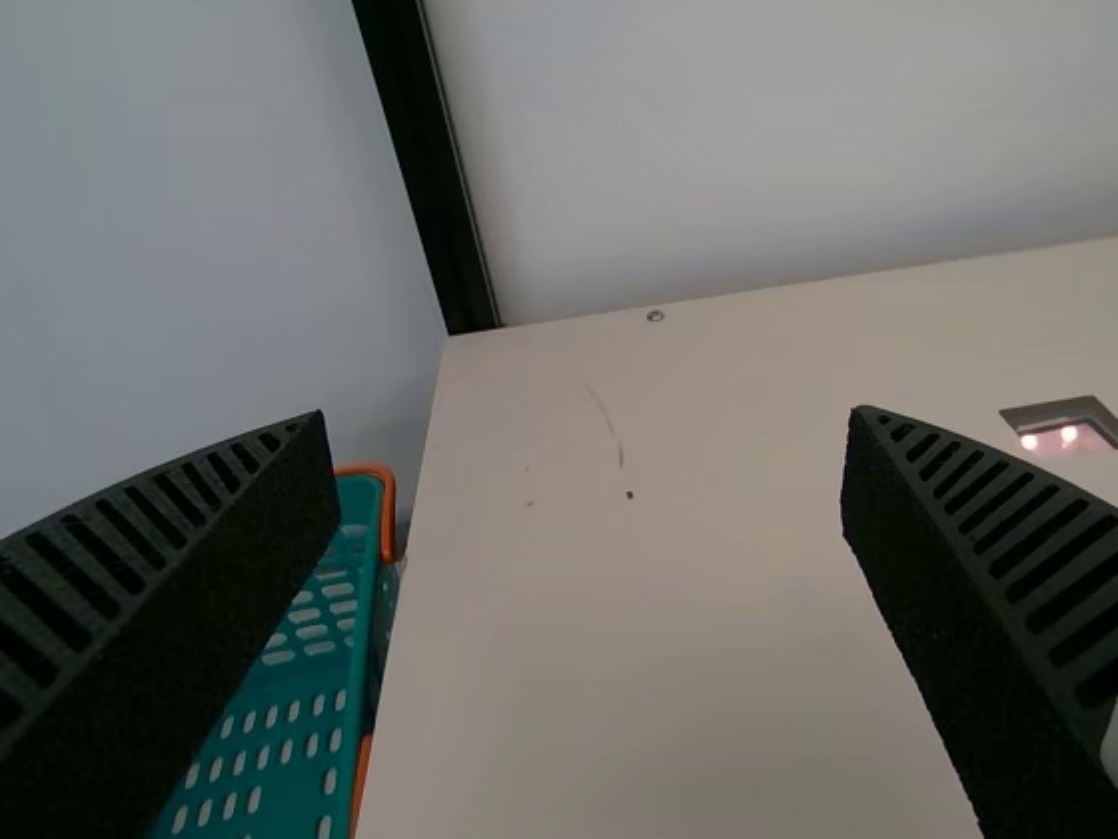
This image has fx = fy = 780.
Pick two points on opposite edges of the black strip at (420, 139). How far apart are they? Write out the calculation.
Real size ≈ 4.0 cm
Edge pixels: (396, 147), (449, 131)
Size in the image = √((449 − 396)² + (147 − 131)²) = 55 px
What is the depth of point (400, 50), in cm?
52.0
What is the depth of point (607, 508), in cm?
45.1
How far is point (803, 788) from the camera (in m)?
0.307
